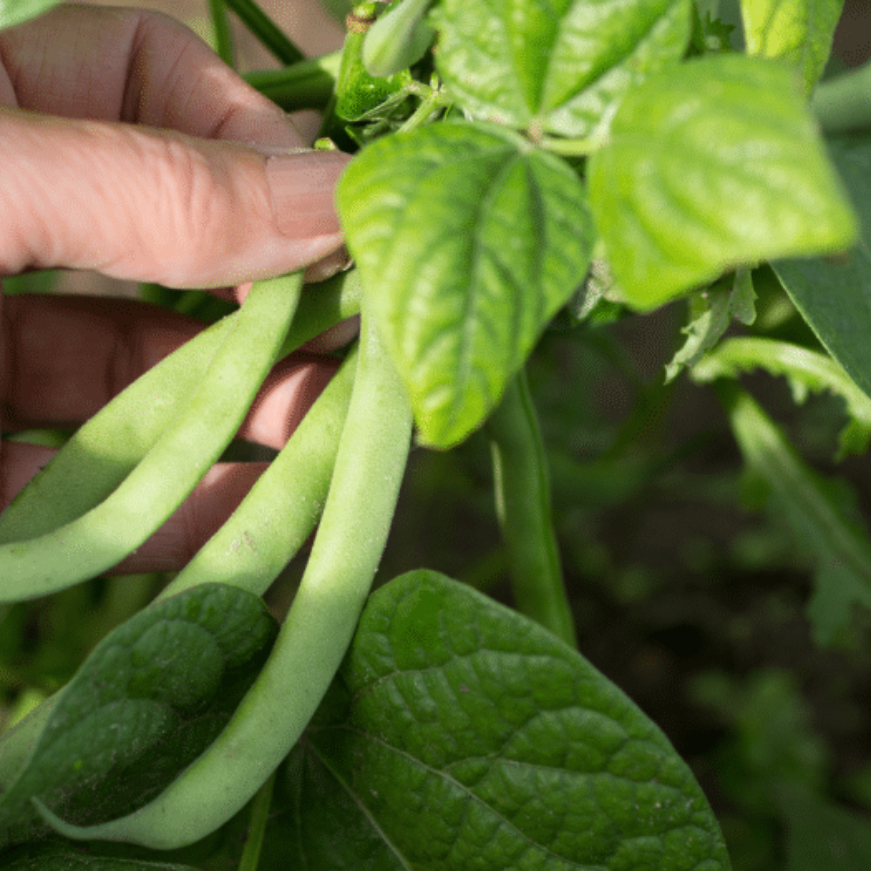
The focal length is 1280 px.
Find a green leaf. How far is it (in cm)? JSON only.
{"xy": [463, 259], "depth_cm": 16.5}
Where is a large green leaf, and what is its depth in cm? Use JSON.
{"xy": [93, 734], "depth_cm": 19.8}
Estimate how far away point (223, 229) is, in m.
0.22
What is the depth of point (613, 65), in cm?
17.9
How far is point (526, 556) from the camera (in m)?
0.28
